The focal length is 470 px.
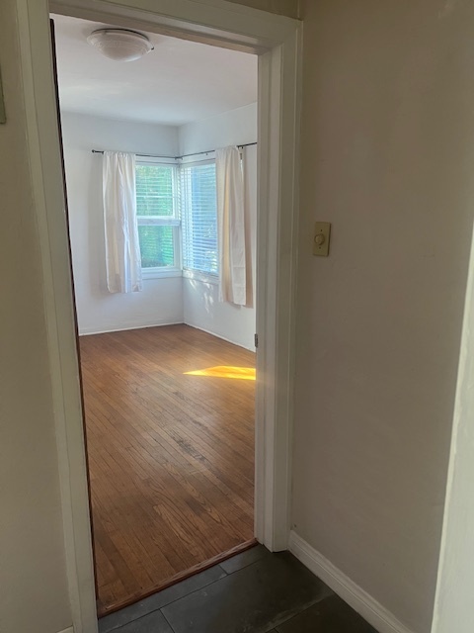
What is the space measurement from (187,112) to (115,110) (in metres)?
0.74

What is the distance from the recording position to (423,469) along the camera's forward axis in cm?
140

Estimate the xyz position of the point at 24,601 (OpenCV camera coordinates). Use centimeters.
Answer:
(-66, 88, 144)

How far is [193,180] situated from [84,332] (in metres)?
2.26

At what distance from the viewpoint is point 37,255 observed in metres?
1.30

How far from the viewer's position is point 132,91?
3.96 m

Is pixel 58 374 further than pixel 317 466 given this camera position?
No

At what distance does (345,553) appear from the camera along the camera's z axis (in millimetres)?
1730

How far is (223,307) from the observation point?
5355 mm

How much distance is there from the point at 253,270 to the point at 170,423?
81.5 inches

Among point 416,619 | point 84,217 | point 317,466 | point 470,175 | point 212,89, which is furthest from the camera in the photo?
point 84,217

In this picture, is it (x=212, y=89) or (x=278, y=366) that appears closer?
(x=278, y=366)

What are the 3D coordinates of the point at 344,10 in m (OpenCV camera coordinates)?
(0.34, -0.96, 1.46)

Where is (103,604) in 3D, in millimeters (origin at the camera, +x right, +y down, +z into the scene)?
(-498, 1072, 1732)

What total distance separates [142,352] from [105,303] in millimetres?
1068

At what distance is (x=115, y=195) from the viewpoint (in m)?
5.32

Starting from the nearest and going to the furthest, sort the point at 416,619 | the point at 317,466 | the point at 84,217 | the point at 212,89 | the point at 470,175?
the point at 470,175, the point at 416,619, the point at 317,466, the point at 212,89, the point at 84,217

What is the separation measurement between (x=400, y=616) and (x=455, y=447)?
124 centimetres

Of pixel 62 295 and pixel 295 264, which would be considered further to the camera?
pixel 295 264

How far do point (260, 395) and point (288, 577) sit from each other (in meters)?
0.72

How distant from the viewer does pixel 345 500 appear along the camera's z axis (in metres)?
1.70

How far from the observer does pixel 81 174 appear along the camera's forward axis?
17.2 ft

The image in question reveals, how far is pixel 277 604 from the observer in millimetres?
1715
